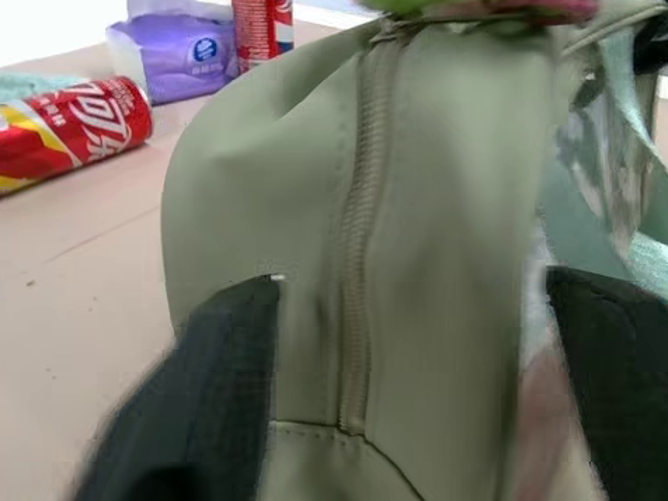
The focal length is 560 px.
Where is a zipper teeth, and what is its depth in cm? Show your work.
Location: (381, 63)
Endpoints: (343, 430), (382, 41)
Span in the image = √((382 − 343)² + (430 − 41)²) = 391 px
Real span ≈ 8.9 cm
Depth = focal length × real span ÷ span in the image = 560 × 8.9 ÷ 391 = 12.7 cm
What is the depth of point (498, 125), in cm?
10.9
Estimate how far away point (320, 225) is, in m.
0.12
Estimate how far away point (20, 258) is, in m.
0.32
